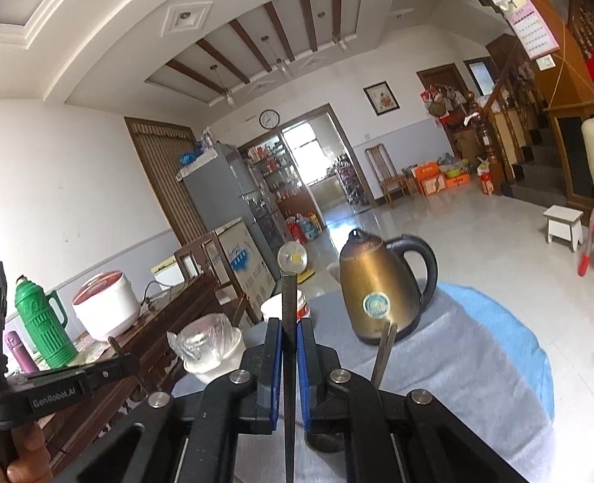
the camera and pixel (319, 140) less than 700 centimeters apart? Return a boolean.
True
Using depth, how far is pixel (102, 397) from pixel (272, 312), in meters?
Roughly 0.511 meters in a straight line.
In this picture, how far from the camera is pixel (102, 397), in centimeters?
I'd say 43.5 centimeters.
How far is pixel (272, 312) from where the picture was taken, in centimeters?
It's roughly 63.7 centimeters from the lens.
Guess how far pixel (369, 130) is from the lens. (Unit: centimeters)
425.7 centimeters.
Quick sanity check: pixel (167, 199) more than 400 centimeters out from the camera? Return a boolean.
False
